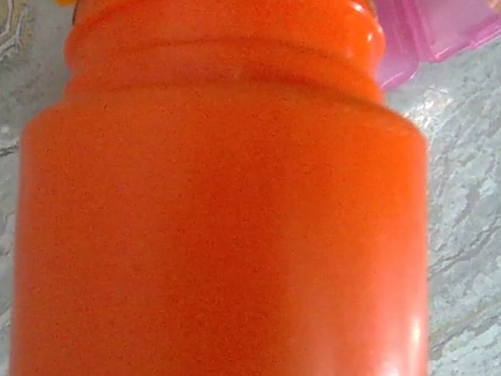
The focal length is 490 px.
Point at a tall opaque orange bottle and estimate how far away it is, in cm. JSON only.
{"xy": [219, 340], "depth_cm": 5.1}
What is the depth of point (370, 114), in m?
0.056
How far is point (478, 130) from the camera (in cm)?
12.6
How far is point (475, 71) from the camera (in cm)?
12.1
